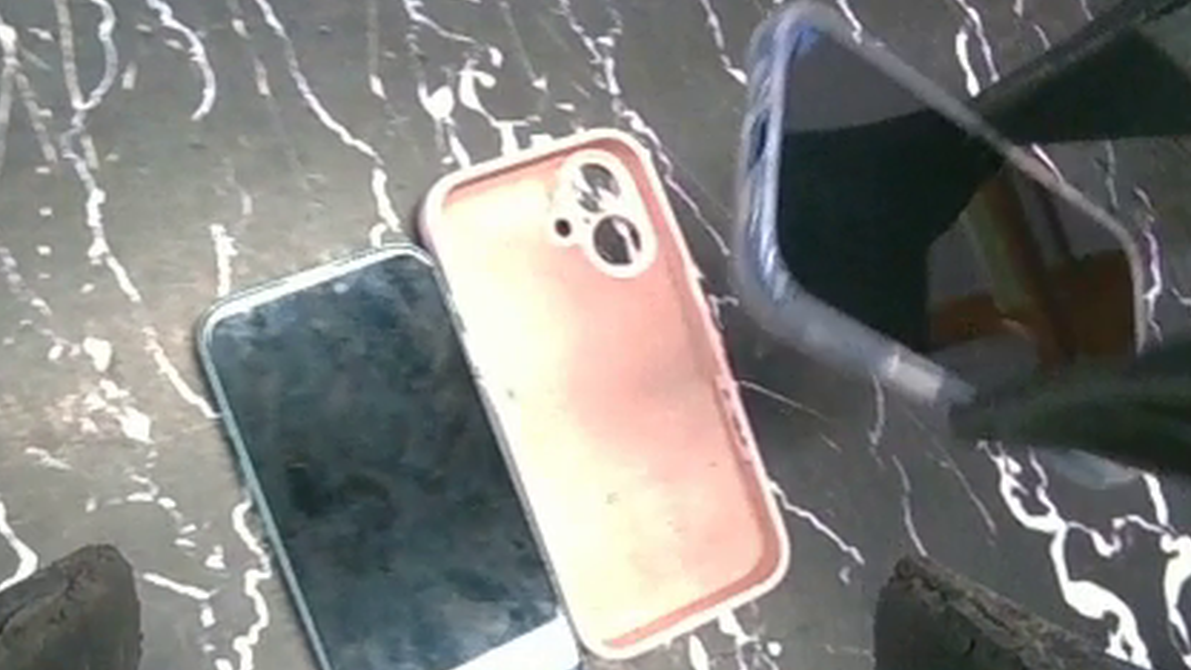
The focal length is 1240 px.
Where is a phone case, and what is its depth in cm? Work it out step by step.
Pixel: (548, 230)
Endpoints: (520, 155), (702, 619)
Span in pixels = sqrt((702 - 520)^2 + (619 - 155)^2) = 498 px
Actual span: about 15.2 cm
Depth = focal length * actual span / span in pixels = 1240 * 15.2 / 498 = 37.8 cm
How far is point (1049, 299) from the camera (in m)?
0.303
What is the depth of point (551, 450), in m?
0.370
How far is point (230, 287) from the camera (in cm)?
34.6
